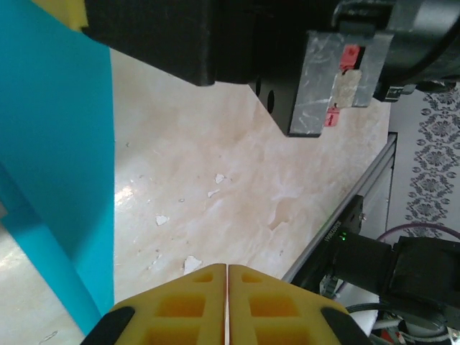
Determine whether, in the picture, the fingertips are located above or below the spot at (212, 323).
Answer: The fingertips appear above the spot at (212, 323) in the picture.
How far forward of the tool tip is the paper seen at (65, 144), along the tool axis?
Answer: 34 millimetres forward.
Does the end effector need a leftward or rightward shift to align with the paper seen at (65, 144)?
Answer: Left, that's it.
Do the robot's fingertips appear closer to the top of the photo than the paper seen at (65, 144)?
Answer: No.
